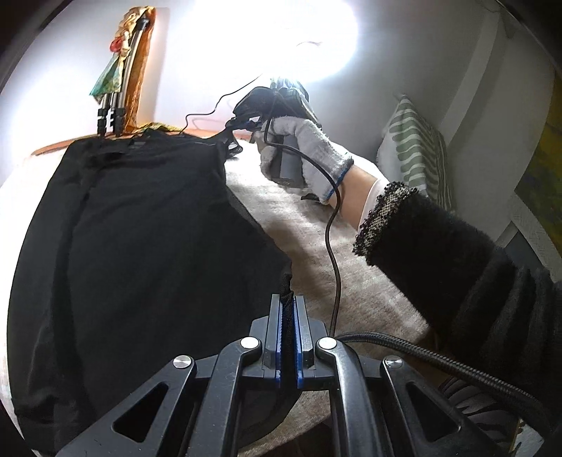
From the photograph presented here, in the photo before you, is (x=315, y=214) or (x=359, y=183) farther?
(x=315, y=214)

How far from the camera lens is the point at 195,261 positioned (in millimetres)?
191

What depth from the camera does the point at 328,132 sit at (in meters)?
0.691

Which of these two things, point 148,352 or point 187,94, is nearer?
point 148,352

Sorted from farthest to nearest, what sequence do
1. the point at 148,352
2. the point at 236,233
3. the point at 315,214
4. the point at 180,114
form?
the point at 180,114, the point at 315,214, the point at 236,233, the point at 148,352

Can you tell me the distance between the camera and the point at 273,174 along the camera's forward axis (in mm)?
255

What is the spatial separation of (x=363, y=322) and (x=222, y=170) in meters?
0.289

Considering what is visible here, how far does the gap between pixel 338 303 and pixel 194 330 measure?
156 mm

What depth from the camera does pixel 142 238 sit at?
18.4 centimetres

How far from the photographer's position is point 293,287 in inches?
8.93

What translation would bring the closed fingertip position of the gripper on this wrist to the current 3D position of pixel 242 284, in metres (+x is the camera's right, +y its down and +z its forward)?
(-0.036, 0.004, 0.059)

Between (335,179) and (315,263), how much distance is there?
10.7 centimetres

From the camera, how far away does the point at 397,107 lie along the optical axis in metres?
0.693

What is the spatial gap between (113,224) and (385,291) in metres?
0.351

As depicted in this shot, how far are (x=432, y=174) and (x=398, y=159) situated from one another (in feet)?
0.662

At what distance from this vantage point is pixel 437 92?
0.689 metres

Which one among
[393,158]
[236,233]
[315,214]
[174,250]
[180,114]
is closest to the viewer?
[174,250]

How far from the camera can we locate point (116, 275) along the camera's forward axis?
145 millimetres

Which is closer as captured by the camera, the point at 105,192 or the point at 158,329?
the point at 158,329

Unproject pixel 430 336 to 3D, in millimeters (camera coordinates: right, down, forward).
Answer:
(203, 130, 223)

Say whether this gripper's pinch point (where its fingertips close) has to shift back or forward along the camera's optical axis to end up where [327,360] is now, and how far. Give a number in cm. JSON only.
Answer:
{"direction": "back", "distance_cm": 6.0}

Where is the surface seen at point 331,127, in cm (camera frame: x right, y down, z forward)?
(17.5, -40.7, 68.2)

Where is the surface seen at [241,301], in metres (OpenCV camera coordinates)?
(-0.035, 0.052, 0.177)

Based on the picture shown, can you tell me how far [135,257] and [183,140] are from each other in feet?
1.014

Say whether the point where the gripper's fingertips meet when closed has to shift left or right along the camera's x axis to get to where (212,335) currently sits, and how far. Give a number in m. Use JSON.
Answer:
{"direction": "left", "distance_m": 0.053}

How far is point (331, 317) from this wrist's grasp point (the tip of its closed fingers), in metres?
0.108

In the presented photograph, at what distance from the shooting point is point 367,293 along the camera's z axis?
0.257 m
